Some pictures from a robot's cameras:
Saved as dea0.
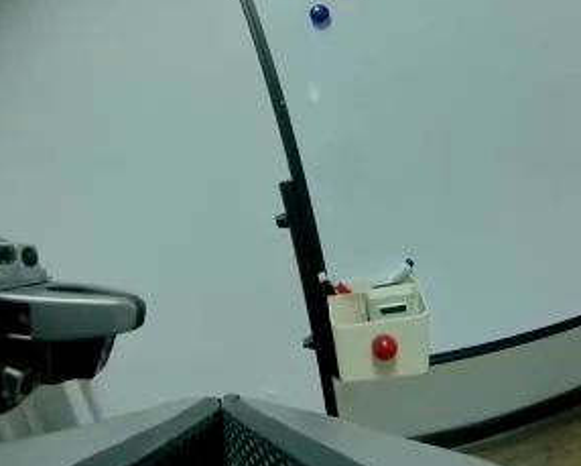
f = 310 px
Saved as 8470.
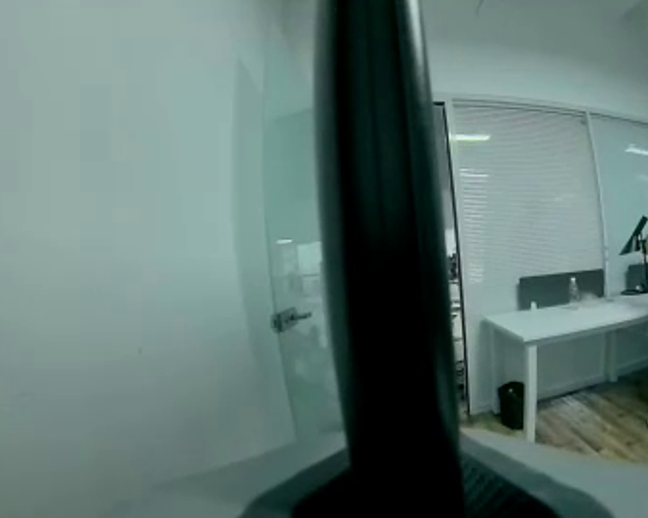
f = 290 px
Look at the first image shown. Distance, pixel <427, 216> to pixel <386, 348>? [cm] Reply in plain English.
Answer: Straight line: 19.5 cm.
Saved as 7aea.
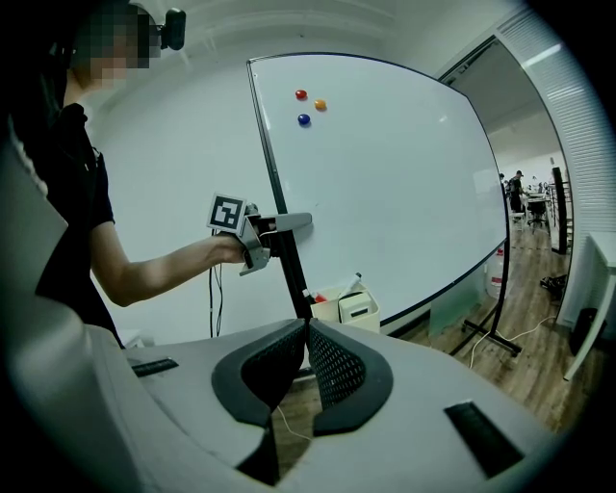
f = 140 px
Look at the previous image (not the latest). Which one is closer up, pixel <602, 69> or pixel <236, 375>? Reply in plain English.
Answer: Pixel <236, 375>, by the look of it.
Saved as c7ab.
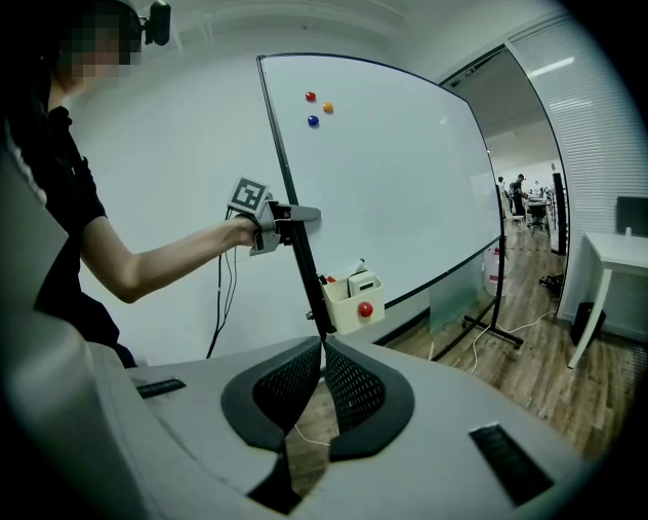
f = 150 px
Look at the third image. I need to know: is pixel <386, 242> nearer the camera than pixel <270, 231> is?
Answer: No.
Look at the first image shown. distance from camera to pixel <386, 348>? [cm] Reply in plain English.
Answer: 35.8 cm or so.
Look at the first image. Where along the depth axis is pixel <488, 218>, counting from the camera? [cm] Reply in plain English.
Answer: About 42.6 cm.
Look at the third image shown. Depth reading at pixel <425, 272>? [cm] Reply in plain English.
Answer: 32.9 cm.
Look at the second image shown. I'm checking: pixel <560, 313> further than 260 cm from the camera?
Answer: No.
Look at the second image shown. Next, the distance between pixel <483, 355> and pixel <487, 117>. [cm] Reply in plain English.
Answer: Roughly 168.6 cm.
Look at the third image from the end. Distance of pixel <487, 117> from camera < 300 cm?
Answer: Yes.
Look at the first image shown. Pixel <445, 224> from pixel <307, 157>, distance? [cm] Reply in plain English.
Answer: Around 22.1 cm.
